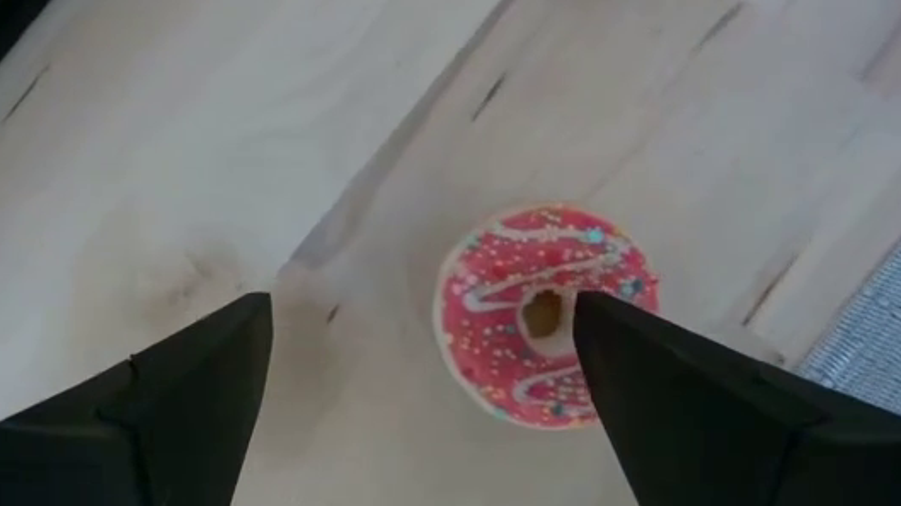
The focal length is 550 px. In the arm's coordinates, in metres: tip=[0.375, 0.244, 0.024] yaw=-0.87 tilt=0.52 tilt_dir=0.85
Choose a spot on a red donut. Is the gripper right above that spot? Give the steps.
Red donut: at (544, 316)
Spot straight below the gripper: (427, 318)
Offset right in the image ≈ 0.026 m
Offset up in the image ≈ 0.000 m
Image right, in the arm's axes = (cos(yaw), sin(yaw)) = (cos(-0.87), sin(-0.87)) = (0.645, -0.764)
Image up, in the arm's axes = (-sin(yaw), cos(yaw)) = (0.764, 0.645)
Move = offset right × image right + offset up × image up = 0.026 × (0.645, -0.764) + 0.000 × (0.764, 0.645) = (0.017, -0.020) m
Target = tip + move = (0.375, 0.244) + (0.017, -0.020) = (0.392, 0.224) m
Distance to move = √(0.017² + (-0.020)²) = 0.026 m
Lined up (within 0.02 m)? 0.026 ≥ 0.02, so no
